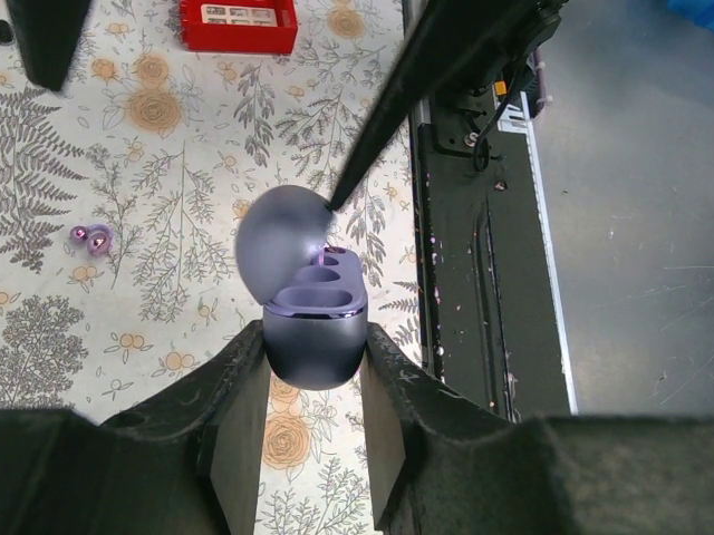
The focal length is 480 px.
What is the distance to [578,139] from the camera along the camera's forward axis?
53.9 centimetres

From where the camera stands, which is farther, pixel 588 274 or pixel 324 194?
pixel 588 274

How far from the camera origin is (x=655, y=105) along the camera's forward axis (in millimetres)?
599

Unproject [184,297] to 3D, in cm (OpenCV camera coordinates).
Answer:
(-13.1, 2.3, 35.5)

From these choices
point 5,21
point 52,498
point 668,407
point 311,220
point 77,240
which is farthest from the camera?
point 668,407

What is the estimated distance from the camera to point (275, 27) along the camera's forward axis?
1.396 ft

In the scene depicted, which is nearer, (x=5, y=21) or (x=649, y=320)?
(x=5, y=21)

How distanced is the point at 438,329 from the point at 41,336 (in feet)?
0.997

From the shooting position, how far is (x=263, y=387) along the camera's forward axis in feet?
0.447

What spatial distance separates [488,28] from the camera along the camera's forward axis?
0.101 meters

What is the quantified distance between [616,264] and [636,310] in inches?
1.90

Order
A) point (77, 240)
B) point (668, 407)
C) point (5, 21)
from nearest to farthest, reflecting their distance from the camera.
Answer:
point (77, 240)
point (5, 21)
point (668, 407)

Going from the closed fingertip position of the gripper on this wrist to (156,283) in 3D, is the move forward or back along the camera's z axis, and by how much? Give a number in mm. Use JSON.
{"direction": "forward", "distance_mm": 203}

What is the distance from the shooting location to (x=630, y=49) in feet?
2.029

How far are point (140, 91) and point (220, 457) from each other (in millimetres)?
402

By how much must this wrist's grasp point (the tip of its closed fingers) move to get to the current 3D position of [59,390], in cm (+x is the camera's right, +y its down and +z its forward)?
(-18.9, 6.4, 16.0)

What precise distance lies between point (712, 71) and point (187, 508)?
818 mm

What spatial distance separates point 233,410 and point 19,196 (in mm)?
349

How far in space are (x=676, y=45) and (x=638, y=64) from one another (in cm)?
8.5

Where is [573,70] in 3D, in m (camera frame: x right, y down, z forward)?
(0.249, -0.227, 0.573)

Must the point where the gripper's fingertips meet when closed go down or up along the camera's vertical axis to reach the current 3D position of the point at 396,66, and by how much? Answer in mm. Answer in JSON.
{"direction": "up", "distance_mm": 66}

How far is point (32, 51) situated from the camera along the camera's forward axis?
0.393ft

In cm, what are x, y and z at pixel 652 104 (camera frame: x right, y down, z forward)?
(35.1, -19.5, 59.8)

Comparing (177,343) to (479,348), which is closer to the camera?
(177,343)

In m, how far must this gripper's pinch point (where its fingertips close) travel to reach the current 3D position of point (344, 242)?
0.267

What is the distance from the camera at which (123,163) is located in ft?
1.221

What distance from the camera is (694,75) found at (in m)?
0.643
